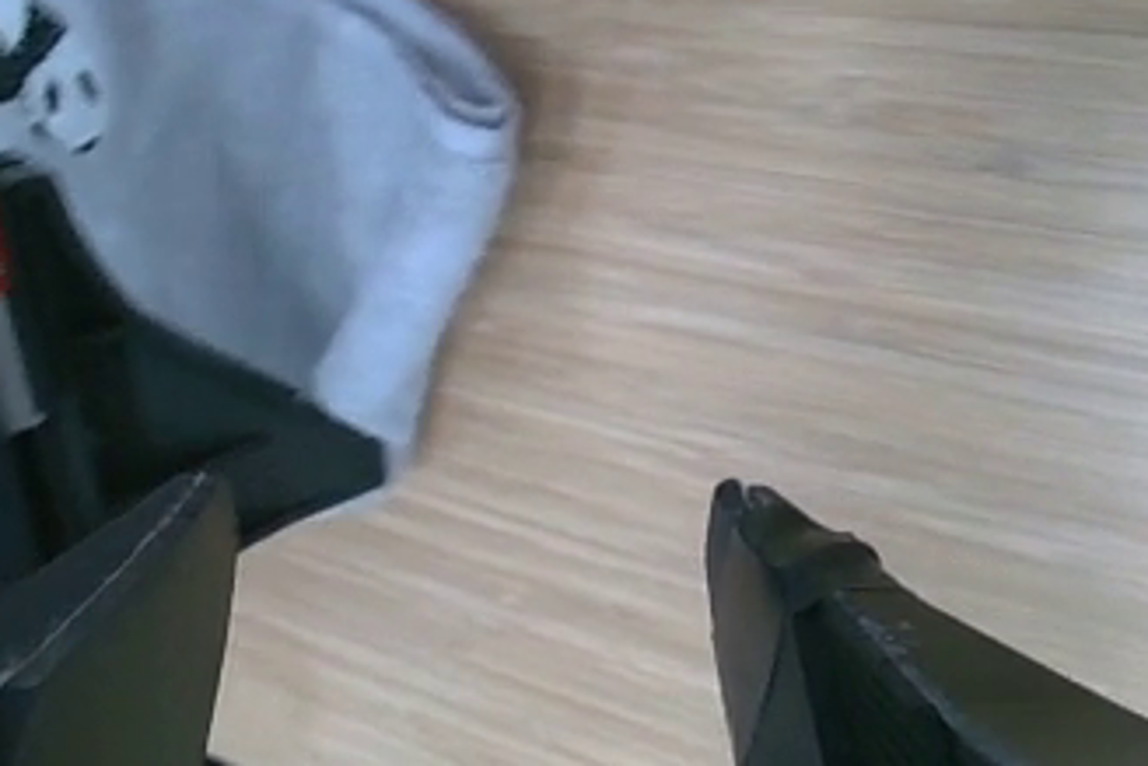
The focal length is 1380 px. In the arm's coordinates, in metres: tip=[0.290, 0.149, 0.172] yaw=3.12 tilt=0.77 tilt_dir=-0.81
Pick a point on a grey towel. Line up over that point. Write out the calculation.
Grey towel: pixel (295, 176)
Where the gripper would land: (927, 196)
Error right in the picture ≈ -0.161 m
Error up in the picture ≈ -0.018 m
Picture right, in the arm's axes = (cos(yaw), sin(yaw)) = (cos(3.12), sin(3.12)) = (-1.000, 0.022)
Picture up, in the arm's axes = (-sin(yaw), cos(yaw)) = (-0.022, -1.000)
Move = error right * picture right + error up * picture up = -0.161 * (-1.000, 0.022) + (-0.018) * (-0.022, -1.000) = (0.161, 0.014) m
New position = tip + move = (0.290, 0.149) + (0.161, 0.014) = (0.451, 0.163) m
Distance to move = sqrt(0.161^2 + 0.014^2) = 0.162 m
Lined up already (within 0.02 m)? 0.162 >= 0.02, so no
